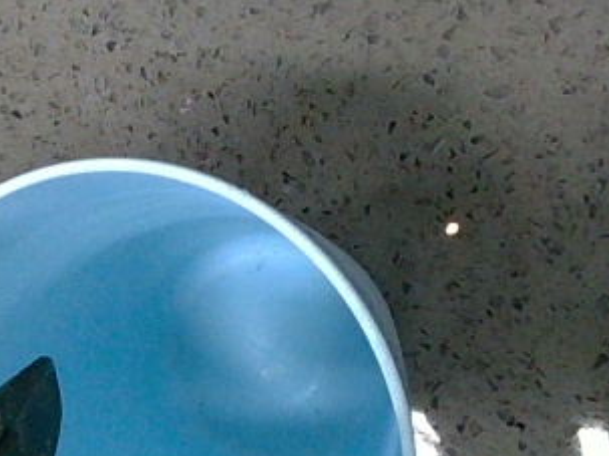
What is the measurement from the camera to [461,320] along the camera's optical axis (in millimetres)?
170

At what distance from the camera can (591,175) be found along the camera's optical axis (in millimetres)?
164

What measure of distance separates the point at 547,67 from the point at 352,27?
0.042 metres

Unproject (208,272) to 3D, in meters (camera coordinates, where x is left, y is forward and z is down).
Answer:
(0.022, 0.180, 0.010)

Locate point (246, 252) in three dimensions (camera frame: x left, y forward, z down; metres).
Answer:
(0.013, 0.178, 0.005)

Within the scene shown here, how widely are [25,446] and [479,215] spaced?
0.354ft

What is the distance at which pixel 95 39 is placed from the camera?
0.187 metres

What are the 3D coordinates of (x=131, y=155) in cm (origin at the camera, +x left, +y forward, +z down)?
(4.0, 18.6, -1.7)

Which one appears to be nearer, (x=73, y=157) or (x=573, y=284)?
(x=573, y=284)

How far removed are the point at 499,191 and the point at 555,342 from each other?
0.109 feet

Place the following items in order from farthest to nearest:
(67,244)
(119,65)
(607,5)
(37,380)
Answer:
(119,65) → (607,5) → (67,244) → (37,380)

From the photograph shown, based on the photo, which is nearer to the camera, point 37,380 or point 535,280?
point 37,380

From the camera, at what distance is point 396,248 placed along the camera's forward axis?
0.567ft

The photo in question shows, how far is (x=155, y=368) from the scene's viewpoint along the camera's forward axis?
0.584 ft

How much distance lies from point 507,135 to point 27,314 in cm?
10.1

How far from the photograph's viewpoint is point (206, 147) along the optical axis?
18.2cm

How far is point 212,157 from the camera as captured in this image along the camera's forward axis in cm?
18.2

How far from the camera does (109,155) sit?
18.7 centimetres

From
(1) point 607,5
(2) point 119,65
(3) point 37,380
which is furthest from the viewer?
(2) point 119,65

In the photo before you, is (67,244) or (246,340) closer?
(67,244)

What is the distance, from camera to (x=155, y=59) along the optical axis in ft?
0.604

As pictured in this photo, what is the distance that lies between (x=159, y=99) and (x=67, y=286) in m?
0.060
